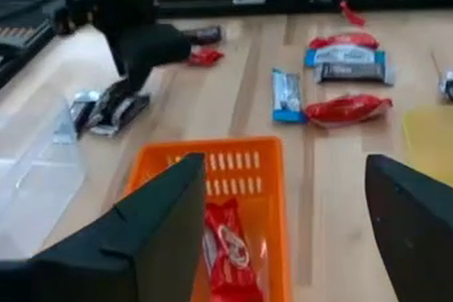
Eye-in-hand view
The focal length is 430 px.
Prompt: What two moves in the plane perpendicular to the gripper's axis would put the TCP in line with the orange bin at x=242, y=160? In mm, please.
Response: left by 16 / down by 110

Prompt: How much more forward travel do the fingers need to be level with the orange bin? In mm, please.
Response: 212

